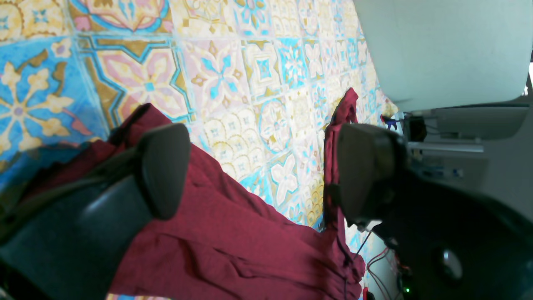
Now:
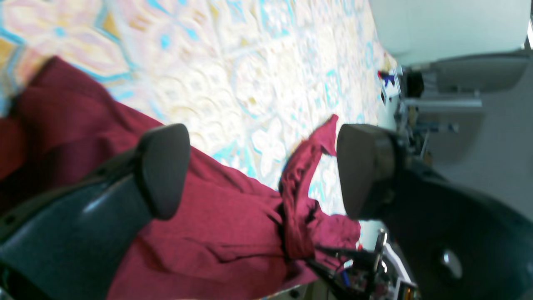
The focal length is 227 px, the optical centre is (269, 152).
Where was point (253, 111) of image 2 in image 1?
[273, 147]
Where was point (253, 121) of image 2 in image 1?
[272, 155]
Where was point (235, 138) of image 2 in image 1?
[257, 170]
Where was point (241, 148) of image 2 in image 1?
[262, 178]
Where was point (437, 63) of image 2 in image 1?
[437, 109]
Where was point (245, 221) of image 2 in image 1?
[263, 241]
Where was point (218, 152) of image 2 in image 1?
[244, 180]
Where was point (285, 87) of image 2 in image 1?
[299, 128]
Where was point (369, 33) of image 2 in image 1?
[372, 82]
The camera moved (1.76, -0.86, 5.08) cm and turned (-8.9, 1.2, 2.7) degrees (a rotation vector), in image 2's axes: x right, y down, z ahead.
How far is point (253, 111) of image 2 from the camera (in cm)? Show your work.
Same point in image 1: (273, 147)
Lens distortion: small
Corrected for the turn = (273, 147) rotated by (8.9, -1.2, -2.7) degrees = (267, 111)
Parallax in x = 267 - 253 = 14 px
Pixels from centre = 267 - 269 = -2 px
Depth = (focal length * move right - pixels from centre * move ahead) / parallax = (227 * 1.76 - (-2) * 5.08) / 14 = (399.52 - (-10.16)) / 14 = 409.68 / 14 = 29.3 cm
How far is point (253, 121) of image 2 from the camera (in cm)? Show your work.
Same point in image 1: (272, 155)
Lens distortion: small
Corrected for the turn = (272, 155) rotated by (8.9, -1.2, -2.7) degrees = (267, 119)
Parallax in x = 267 - 253 = 14 px
Pixels from centre = 267 - 269 = -2 px
Depth = (focal length * move right - pixels from centre * move ahead) / parallax = (227 * 1.76 - (-2) * 5.08) / 14 = (399.52 - (-10.16)) / 14 = 409.68 / 14 = 29.3 cm
